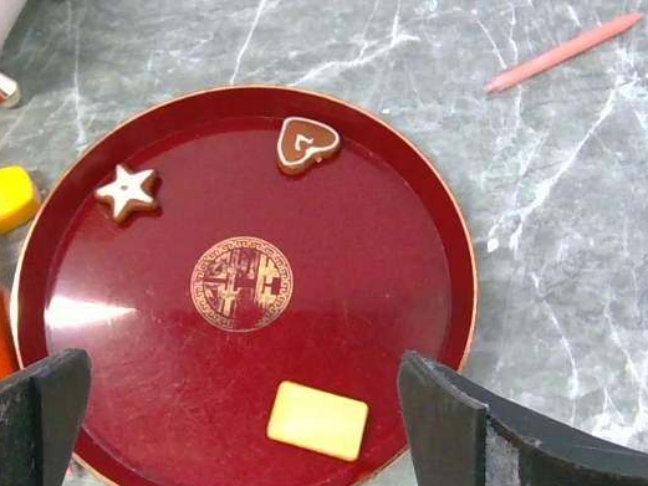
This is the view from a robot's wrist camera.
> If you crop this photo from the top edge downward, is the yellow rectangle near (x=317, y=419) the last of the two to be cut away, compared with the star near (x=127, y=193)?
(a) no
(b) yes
(b)
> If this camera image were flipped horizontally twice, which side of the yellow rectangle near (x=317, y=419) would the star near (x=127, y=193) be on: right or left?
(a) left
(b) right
(a)
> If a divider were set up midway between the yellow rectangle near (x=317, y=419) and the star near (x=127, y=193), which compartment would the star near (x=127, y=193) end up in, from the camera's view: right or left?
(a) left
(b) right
(a)
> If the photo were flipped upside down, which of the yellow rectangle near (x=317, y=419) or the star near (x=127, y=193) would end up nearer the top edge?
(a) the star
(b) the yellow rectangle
(b)
